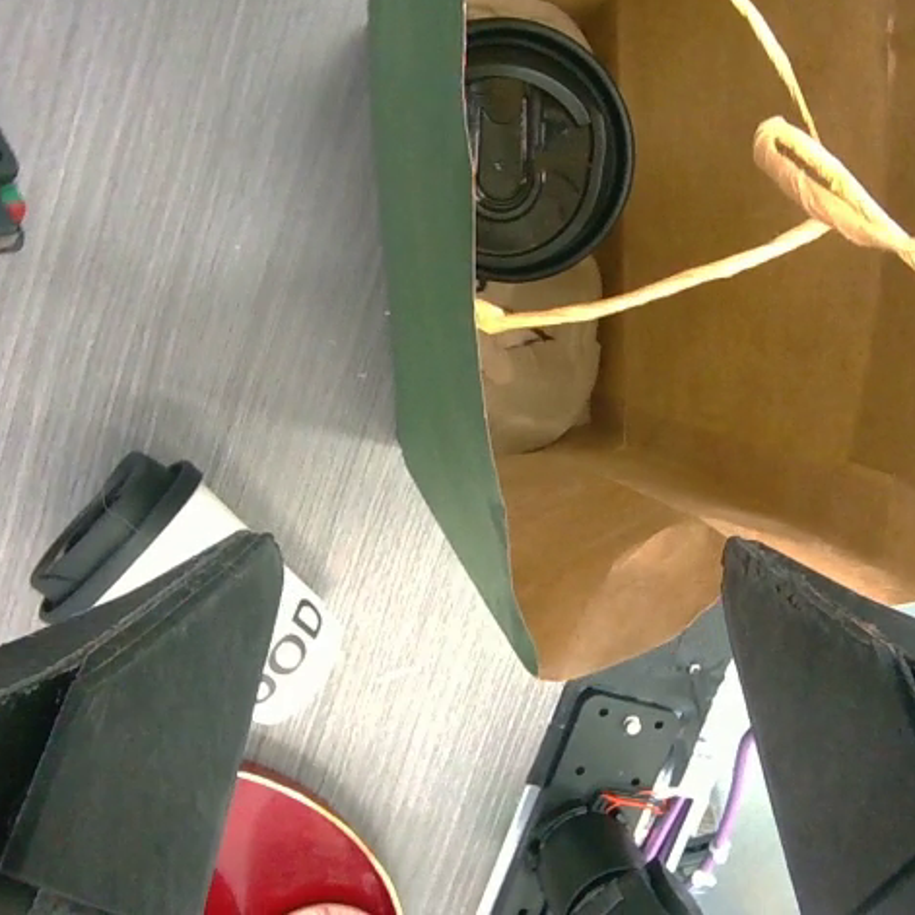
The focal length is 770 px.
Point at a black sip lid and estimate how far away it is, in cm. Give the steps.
Pixel: (529, 70)
Opposite edges: (544, 26), (558, 270)
Size in pixels = sqrt((558 - 544)**2 + (270 - 26)**2) = 244 px
Actual size ~ 8.1 cm
Depth = focal length * actual size / size in pixels = 770 * 8.1 / 244 = 25.6 cm
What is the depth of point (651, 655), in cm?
47.0
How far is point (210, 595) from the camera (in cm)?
11.3
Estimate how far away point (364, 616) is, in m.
0.42
